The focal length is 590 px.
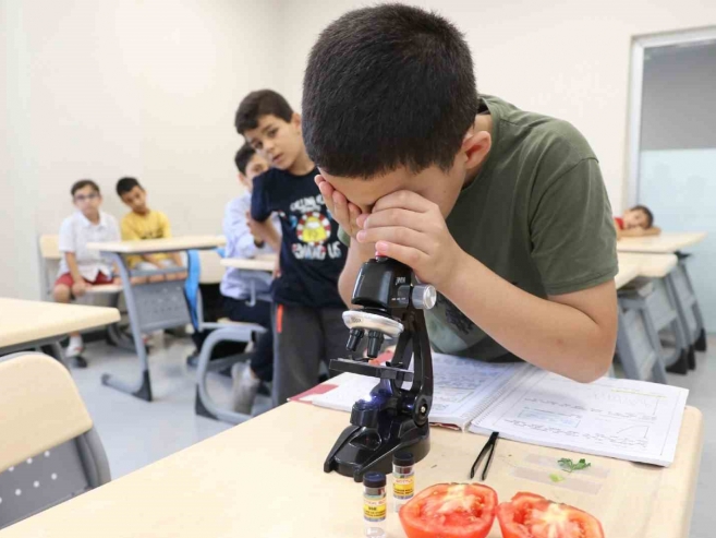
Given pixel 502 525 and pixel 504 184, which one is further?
pixel 504 184

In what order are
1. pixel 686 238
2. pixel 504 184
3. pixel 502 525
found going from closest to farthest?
1. pixel 502 525
2. pixel 504 184
3. pixel 686 238

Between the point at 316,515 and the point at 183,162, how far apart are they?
5.29 meters

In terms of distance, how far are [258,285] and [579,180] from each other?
241 centimetres

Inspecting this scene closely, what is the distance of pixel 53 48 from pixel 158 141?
1.09 meters

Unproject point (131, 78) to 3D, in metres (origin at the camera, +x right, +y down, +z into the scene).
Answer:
(-1.93, -1.62, 5.03)

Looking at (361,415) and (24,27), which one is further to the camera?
(24,27)

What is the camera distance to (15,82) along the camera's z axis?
434cm

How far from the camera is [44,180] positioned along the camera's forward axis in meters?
4.49

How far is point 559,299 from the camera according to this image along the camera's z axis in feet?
2.85

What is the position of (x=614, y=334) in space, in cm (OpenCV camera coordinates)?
(37, 9, 86)

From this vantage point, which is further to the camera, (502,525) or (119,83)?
(119,83)

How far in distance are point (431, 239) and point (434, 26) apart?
0.87 ft

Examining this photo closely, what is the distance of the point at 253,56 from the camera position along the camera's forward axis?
20.2 ft

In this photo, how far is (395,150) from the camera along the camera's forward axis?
685mm

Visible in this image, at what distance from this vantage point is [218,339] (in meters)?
2.99

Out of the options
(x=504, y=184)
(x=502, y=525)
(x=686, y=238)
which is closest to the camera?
(x=502, y=525)

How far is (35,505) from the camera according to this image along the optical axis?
3.37ft

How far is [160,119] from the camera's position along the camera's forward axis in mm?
5279

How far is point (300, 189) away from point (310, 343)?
0.58m

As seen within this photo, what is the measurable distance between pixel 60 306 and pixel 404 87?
154 cm

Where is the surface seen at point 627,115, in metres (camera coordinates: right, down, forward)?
(2.13, -1.21, 4.71)

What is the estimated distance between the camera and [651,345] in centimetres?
299
